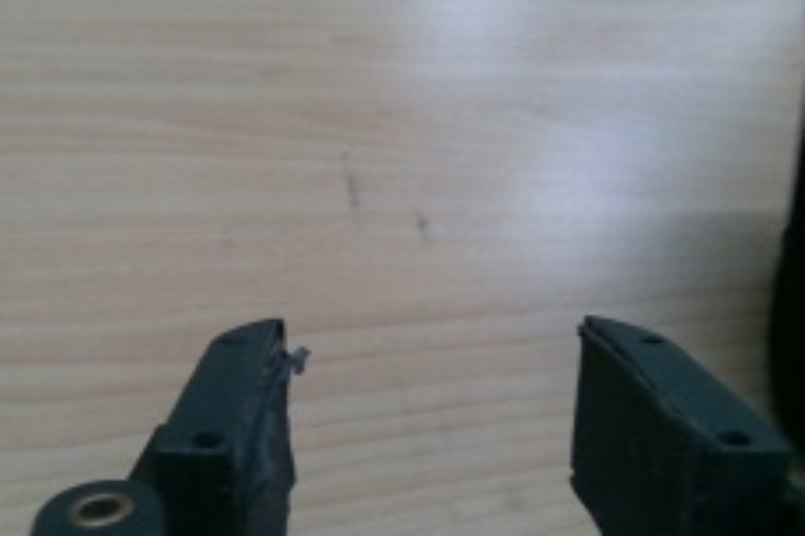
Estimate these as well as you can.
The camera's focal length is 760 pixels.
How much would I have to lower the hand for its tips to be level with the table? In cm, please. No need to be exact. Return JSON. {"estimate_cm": 7}
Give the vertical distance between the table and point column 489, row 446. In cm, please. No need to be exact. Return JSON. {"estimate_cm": 0}
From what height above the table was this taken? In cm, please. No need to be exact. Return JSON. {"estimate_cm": 16}
